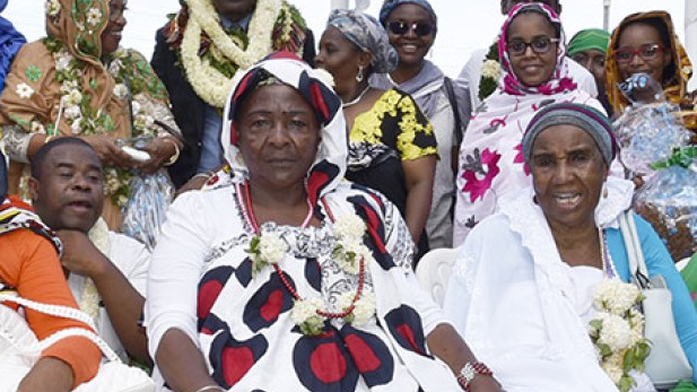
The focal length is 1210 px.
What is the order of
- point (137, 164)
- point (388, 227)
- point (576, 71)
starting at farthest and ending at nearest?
1. point (576, 71)
2. point (137, 164)
3. point (388, 227)

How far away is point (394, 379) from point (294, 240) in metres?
0.57

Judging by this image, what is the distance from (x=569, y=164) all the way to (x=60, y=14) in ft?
7.60

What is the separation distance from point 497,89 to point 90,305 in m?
2.53

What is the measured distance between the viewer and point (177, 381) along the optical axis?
3526 mm

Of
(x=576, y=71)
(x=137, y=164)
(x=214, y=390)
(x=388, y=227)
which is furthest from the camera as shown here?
(x=576, y=71)

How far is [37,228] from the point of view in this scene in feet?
12.5

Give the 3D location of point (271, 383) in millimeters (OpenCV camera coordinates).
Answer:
(-229, 557, 3571)

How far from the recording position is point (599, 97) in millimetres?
6710

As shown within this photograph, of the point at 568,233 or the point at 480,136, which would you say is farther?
the point at 480,136

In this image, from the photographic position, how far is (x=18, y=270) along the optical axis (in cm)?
372

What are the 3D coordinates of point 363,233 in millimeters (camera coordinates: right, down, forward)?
(47, 121, 3932)

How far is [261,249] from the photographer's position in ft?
12.4

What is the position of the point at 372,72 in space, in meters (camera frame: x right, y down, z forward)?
(0.12, -0.61, 6.04)

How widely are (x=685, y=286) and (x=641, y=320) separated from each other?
29cm

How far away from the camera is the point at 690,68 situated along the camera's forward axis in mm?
5993

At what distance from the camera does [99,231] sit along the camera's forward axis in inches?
186

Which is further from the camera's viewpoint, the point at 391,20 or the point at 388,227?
the point at 391,20

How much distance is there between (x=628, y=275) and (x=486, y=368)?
0.71 meters

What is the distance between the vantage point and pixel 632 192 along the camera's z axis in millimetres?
4402

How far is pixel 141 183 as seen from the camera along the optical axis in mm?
5162

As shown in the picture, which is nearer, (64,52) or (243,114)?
(243,114)

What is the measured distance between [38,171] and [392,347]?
1663mm
